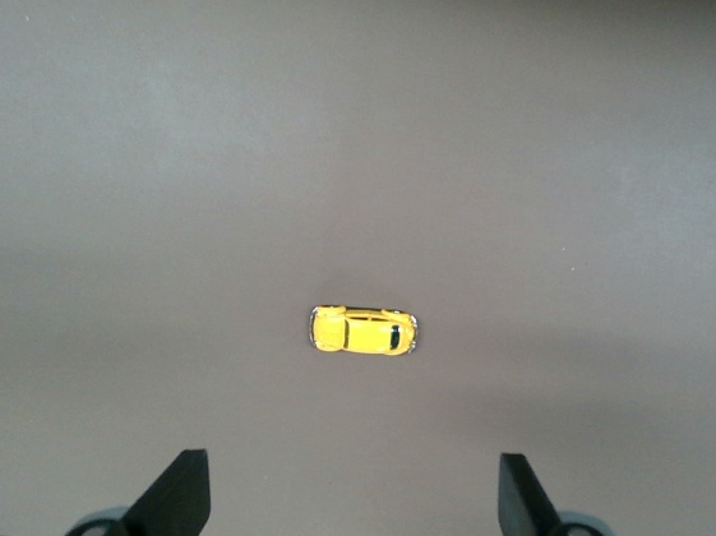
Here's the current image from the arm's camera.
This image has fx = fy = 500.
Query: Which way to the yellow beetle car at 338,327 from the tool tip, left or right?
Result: Left
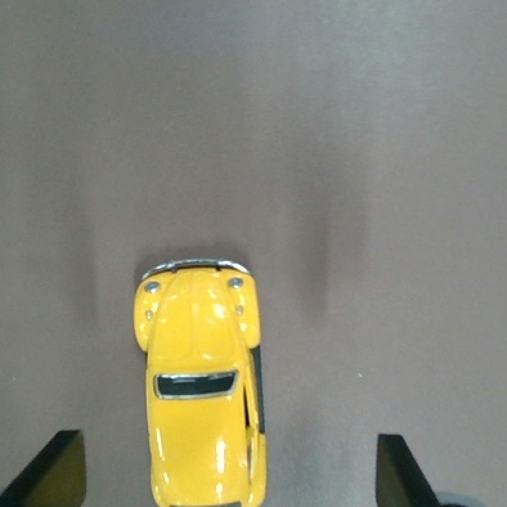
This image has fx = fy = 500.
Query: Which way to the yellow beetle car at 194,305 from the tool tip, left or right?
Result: Left
